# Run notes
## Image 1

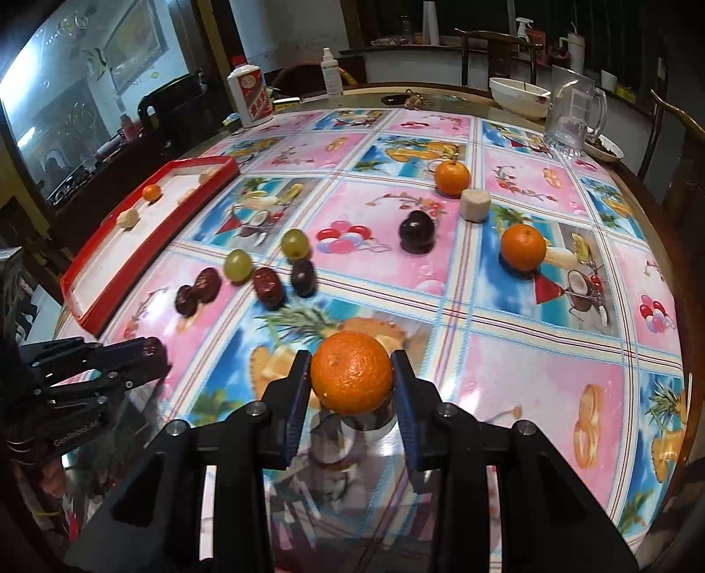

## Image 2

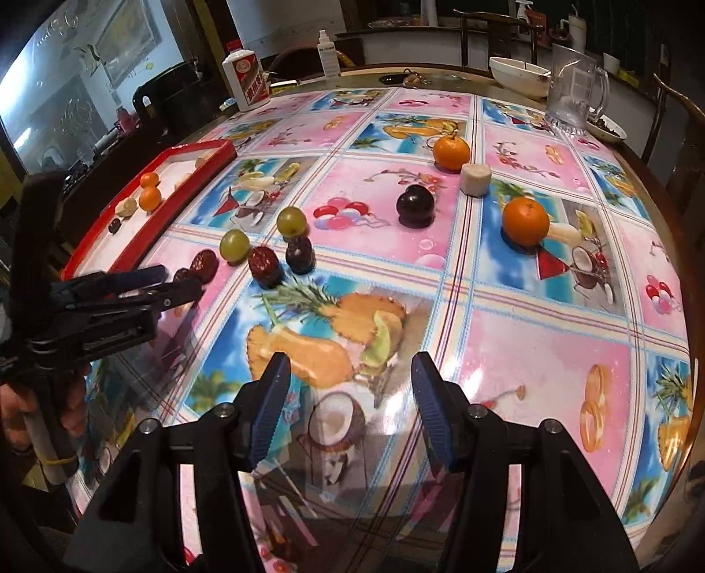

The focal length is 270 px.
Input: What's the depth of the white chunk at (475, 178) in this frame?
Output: 18.5 cm
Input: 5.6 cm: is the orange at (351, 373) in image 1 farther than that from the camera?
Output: yep
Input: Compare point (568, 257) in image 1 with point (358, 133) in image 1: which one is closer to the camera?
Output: point (568, 257) in image 1
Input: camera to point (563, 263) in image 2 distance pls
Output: 15.2 cm
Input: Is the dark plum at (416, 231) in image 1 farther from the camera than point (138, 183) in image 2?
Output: nope
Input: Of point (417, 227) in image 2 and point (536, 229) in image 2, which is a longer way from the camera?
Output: point (417, 227) in image 2
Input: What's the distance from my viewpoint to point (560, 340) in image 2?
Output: 12.5 cm
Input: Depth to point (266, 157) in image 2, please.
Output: 30.2 cm
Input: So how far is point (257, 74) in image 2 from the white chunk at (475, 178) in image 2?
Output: 54.3 cm
